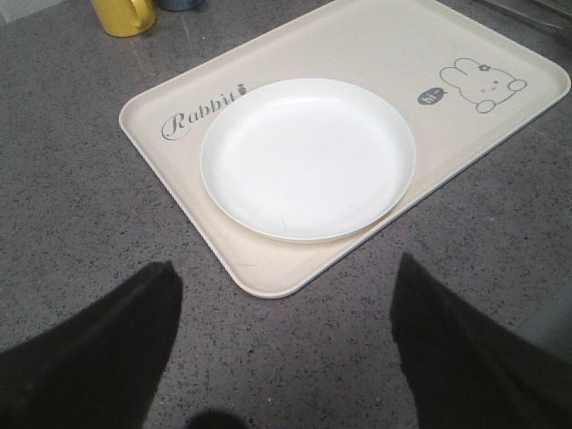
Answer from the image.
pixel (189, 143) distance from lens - 16 in.
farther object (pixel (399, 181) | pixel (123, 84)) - Pixel (123, 84).
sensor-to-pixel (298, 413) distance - 11 in.
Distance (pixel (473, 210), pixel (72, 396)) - 13 in.
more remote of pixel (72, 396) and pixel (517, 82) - Pixel (517, 82).
